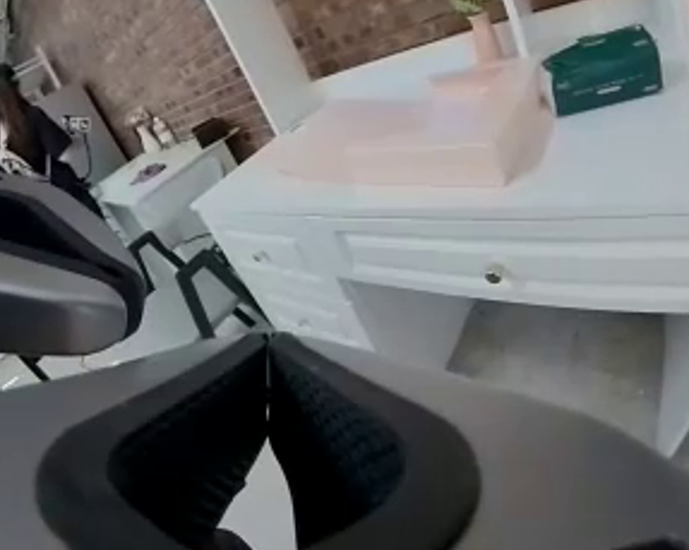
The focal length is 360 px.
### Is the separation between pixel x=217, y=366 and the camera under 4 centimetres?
no

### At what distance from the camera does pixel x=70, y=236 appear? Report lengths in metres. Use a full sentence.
From the viewpoint of this photo, pixel x=70, y=236 is 0.116 metres away.

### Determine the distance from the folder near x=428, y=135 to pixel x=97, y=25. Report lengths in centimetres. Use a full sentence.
Going straight from the folder near x=428, y=135 to pixel x=97, y=25 covers 224.8 centimetres.

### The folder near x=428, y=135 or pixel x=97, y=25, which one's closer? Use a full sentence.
Out of pixel x=97, y=25 and the folder near x=428, y=135, closest to the camera is the folder near x=428, y=135.

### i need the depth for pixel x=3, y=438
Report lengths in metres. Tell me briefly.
Measured from the camera, pixel x=3, y=438 is 0.049 metres away.

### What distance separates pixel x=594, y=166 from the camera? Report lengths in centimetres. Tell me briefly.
From the lens, pixel x=594, y=166 is about 38.1 centimetres away.

